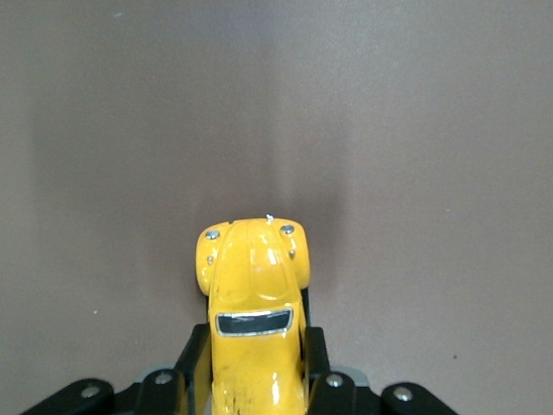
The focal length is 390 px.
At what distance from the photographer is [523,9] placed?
0.171 metres

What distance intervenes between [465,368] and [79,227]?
19.0cm

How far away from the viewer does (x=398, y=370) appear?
0.592ft

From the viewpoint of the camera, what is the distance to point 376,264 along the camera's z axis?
17.8cm

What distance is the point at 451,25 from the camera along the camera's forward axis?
0.562ft

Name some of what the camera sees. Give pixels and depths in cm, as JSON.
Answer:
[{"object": "yellow beetle car", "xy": [252, 338], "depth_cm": 14.4}]

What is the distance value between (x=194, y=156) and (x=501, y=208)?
14.2 cm

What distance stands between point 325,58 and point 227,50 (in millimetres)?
43

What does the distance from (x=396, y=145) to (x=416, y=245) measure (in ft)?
0.153

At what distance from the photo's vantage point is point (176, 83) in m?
0.174

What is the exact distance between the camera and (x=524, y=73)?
17.2 centimetres

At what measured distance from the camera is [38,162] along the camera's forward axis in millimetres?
176

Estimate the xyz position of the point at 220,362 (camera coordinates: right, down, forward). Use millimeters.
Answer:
(-20, 57, 143)

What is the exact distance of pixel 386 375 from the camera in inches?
7.11

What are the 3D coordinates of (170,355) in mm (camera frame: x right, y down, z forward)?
(-49, 68, 181)
